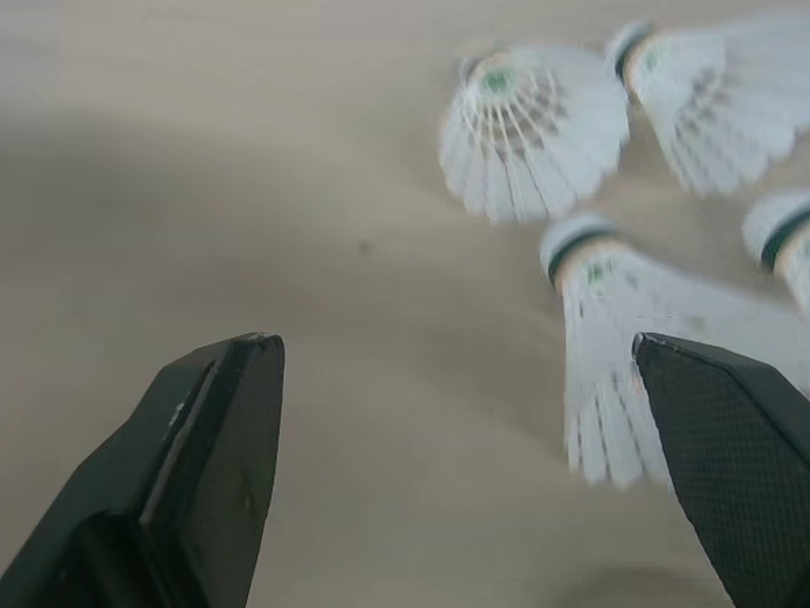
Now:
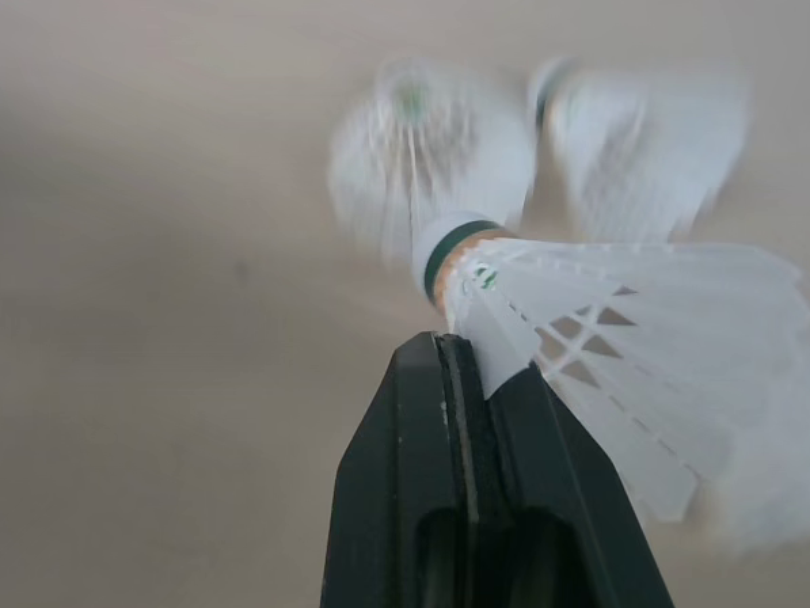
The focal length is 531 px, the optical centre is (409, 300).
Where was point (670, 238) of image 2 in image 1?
[761, 179]
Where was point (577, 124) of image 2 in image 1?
[659, 81]
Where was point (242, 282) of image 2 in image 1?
[371, 255]
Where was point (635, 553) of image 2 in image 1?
on the gripper
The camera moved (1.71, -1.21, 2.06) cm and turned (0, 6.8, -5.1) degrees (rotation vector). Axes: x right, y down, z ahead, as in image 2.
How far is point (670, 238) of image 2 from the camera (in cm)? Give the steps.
Match in image 1: (761, 179)
Lens distortion: small
With the camera's turn undone = (761, 179) rotated by (0, -6.8, 5.1) degrees = (685, 214)
Parallax in y = 214 - 238 = -24 px
Pixels from centre = 214 - 300 = -86 px
Depth = (focal length * move down - pixels from centre * move ahead) / parallax = (531 * (-1.21) - (-86) * 2.06) / (-24) = (-642.51 - (-177.16)) / (-24) = -465.35 / (-24) = 19.4 cm
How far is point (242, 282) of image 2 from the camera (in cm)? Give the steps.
Match in image 1: (371, 255)
Lens distortion: small
With the camera's turn undone = (371, 255) rotated by (0, -6.8, 5.1) degrees = (311, 248)
Parallax in x = 311 - 242 = 69 px
Pixels from centre = 311 - 409 = -98 px
Depth = (focal length * move right - pixels from centre * move ahead) / parallax = (531 * 1.71 - (-98) * 2.06) / 69 = (908.01 - (-201.88)) / 69 = 1109.89 / 69 = 16.1 cm
